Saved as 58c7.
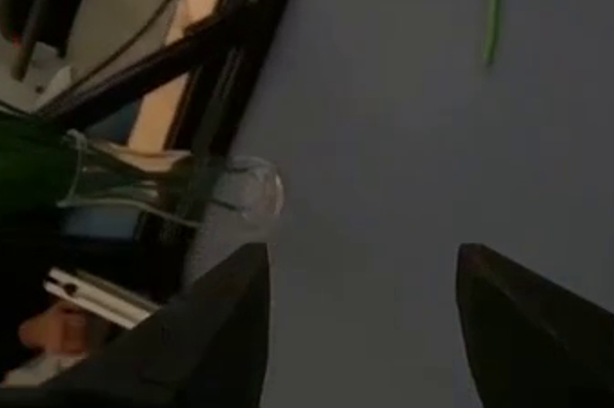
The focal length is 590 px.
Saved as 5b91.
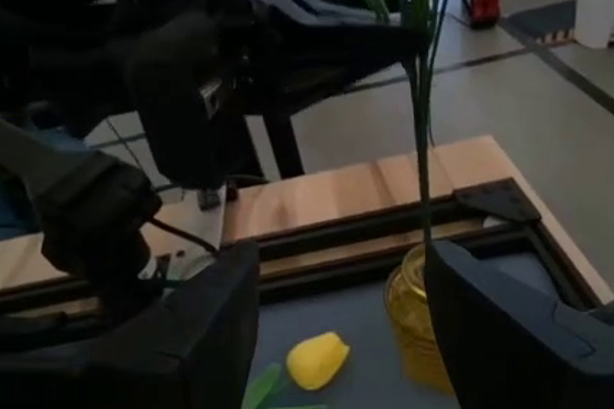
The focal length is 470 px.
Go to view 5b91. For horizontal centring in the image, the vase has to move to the left.
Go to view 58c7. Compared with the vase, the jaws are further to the right in the image.
